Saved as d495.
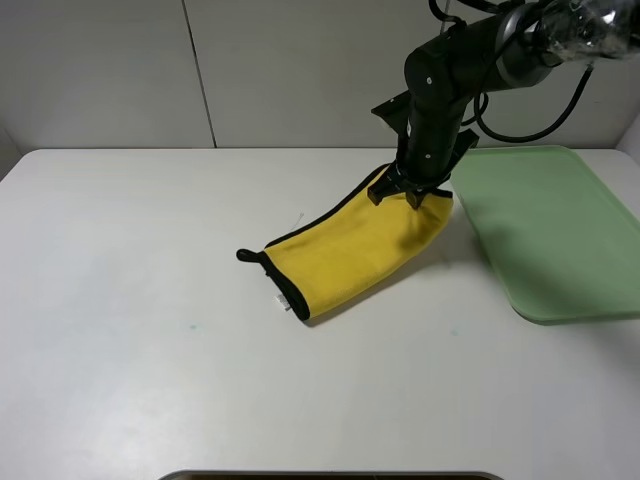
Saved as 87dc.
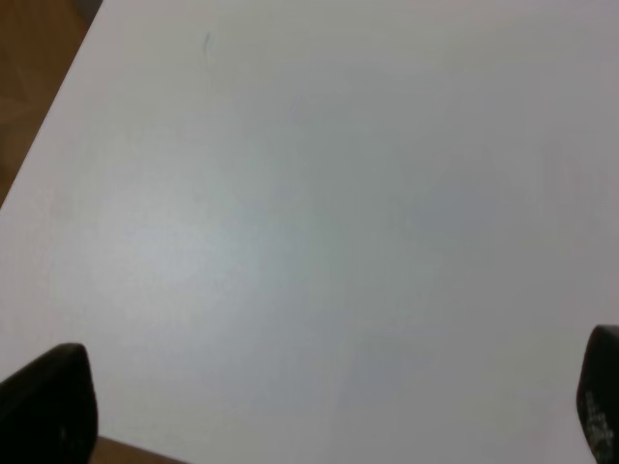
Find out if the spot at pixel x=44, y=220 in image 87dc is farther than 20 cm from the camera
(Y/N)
Y.

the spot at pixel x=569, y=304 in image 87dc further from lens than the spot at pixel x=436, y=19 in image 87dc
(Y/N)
N.

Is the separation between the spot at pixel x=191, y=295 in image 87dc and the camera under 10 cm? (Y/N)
N.

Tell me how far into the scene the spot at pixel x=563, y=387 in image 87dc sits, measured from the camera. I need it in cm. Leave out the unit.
30.6

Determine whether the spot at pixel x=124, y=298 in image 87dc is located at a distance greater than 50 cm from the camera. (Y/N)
N.

